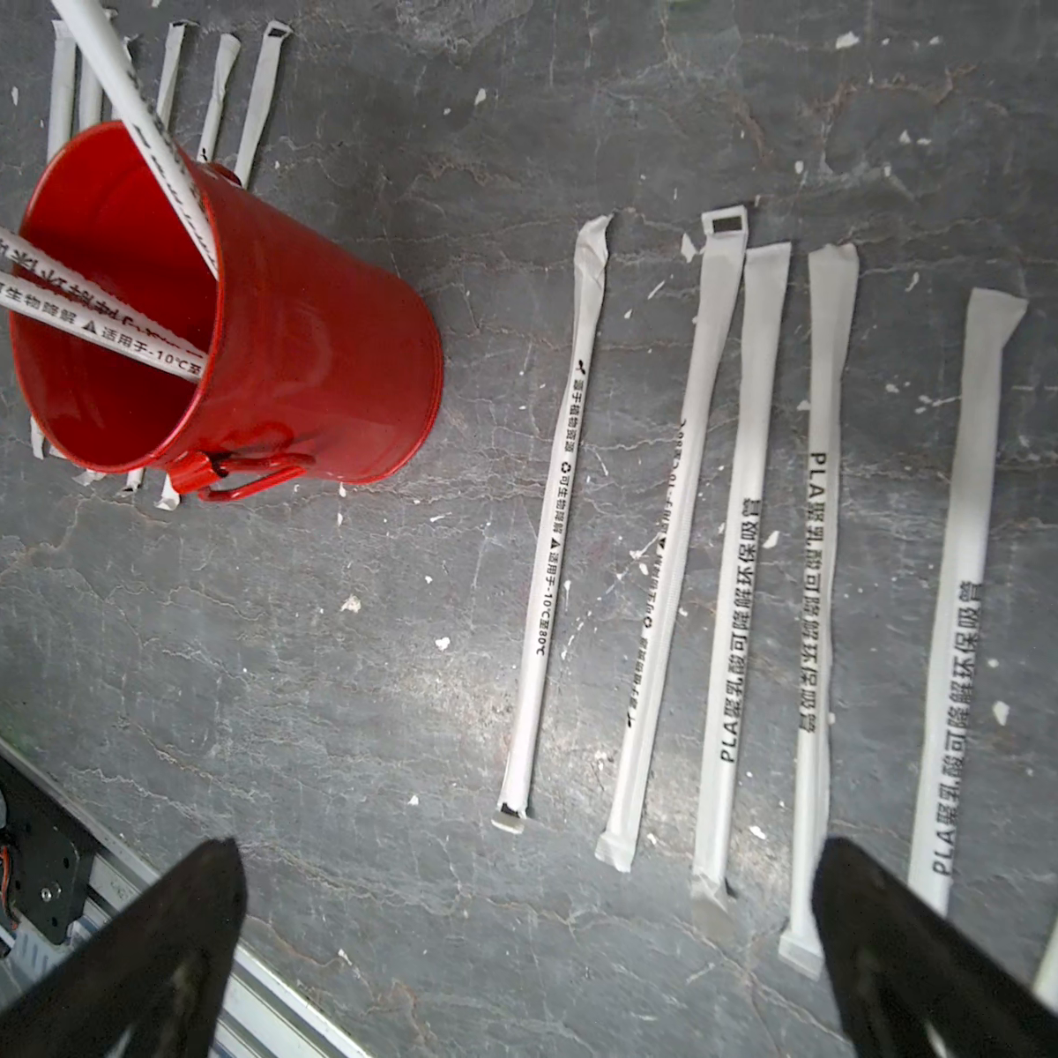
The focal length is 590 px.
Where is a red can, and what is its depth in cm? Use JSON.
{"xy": [317, 391], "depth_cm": 19.7}
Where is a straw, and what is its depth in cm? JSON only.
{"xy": [112, 332], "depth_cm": 18.2}
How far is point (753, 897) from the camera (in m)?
0.220
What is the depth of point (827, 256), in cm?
20.1
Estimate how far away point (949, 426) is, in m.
0.193
